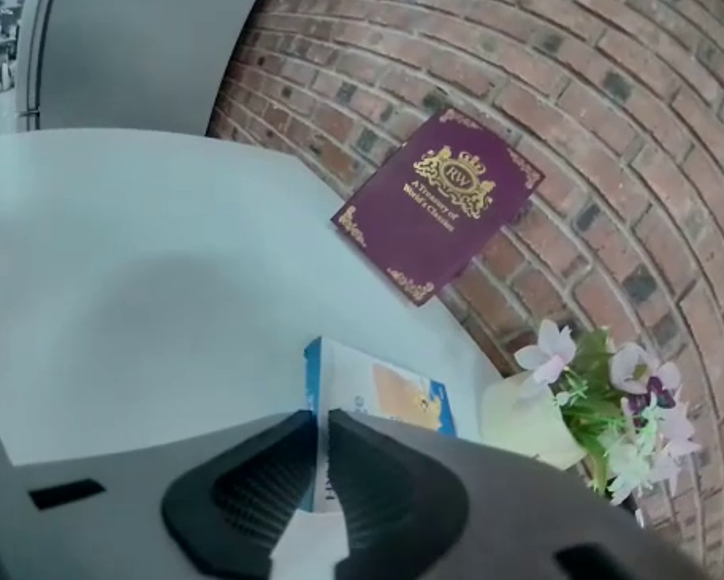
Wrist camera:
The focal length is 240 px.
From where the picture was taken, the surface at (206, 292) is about 15.2 centimeters away.
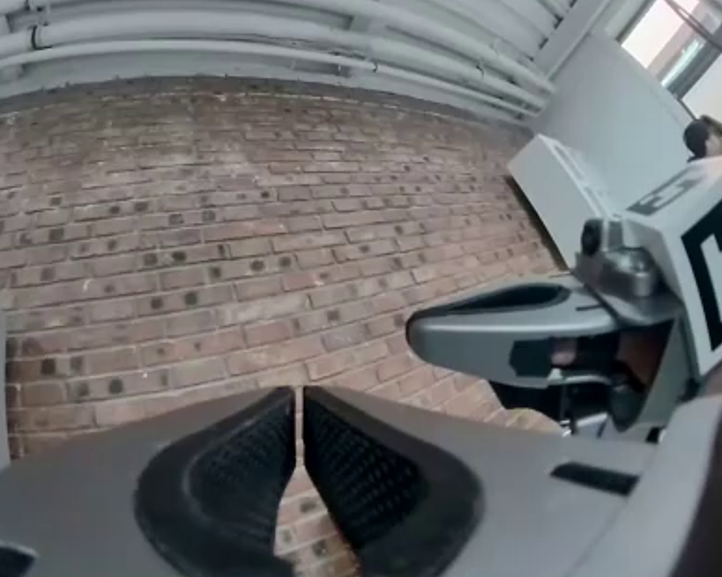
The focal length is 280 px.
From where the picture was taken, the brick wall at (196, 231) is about 65.6 centimeters away.
